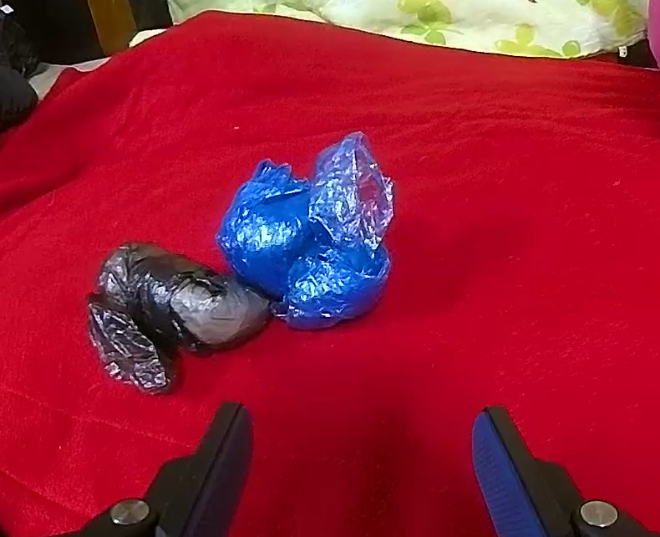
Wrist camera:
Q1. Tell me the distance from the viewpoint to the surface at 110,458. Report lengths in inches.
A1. 8.7 in

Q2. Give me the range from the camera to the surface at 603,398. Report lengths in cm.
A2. 19.1 cm

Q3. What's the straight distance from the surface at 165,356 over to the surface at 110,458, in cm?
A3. 5.9 cm

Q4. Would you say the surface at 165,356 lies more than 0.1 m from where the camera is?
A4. yep

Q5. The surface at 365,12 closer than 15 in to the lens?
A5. nope

